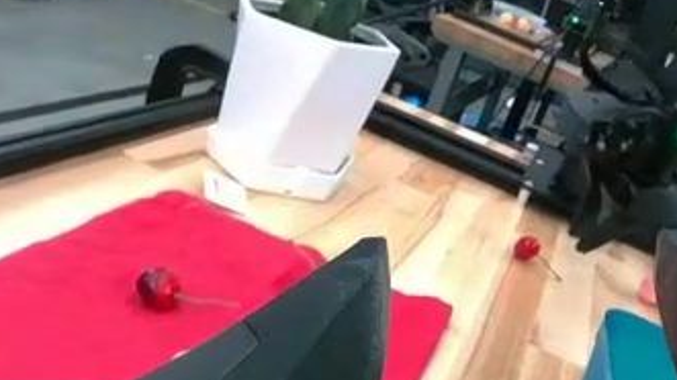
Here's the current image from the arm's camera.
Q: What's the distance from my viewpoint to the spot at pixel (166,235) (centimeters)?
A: 46.6 centimeters.
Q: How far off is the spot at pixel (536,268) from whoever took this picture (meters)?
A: It's about 0.603 meters away.
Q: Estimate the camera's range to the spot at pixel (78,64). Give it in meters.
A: About 2.989 meters.
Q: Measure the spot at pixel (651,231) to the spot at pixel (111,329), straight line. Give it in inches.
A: Just about 13.8 inches.
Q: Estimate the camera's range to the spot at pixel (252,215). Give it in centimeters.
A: About 53.8 centimeters.
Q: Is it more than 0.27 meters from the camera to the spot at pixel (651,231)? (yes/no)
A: yes
